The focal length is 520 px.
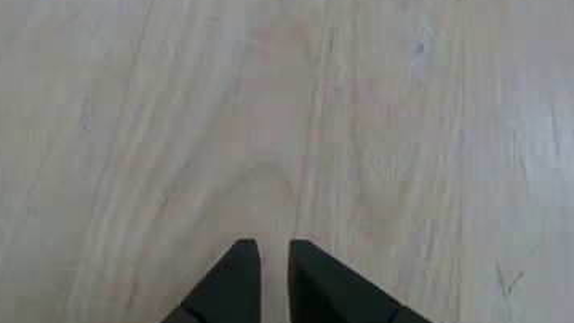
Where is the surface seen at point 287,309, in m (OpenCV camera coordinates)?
(0.000, 0.032, 0.112)

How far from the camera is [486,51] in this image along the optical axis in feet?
0.554

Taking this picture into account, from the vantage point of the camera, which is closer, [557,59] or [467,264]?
[467,264]

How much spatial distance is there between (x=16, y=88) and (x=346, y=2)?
0.094 m

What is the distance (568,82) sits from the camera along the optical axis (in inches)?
7.05

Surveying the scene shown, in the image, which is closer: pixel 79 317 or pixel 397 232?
pixel 79 317

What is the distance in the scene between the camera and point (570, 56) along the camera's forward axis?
18.4 cm

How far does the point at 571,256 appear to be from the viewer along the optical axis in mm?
153

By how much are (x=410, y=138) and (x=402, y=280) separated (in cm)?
3.9

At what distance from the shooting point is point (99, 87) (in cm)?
11.0

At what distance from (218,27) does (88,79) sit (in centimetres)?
3.8

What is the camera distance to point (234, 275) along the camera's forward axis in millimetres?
86

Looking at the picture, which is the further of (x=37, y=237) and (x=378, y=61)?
(x=378, y=61)

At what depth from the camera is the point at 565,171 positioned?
165mm

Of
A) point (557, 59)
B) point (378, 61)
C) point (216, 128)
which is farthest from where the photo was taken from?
point (557, 59)

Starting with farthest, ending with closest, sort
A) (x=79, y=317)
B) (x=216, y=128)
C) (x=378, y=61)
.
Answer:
(x=378, y=61) → (x=216, y=128) → (x=79, y=317)

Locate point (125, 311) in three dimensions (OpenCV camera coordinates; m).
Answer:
(-0.032, 0.029, 0.098)

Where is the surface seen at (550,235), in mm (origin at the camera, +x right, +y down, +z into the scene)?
(73, 21, 154)

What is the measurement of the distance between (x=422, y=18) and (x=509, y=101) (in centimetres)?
3.6

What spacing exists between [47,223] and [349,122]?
0.079 meters

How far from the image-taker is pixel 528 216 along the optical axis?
0.154 m

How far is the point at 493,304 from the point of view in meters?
0.138

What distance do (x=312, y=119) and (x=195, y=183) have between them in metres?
0.038
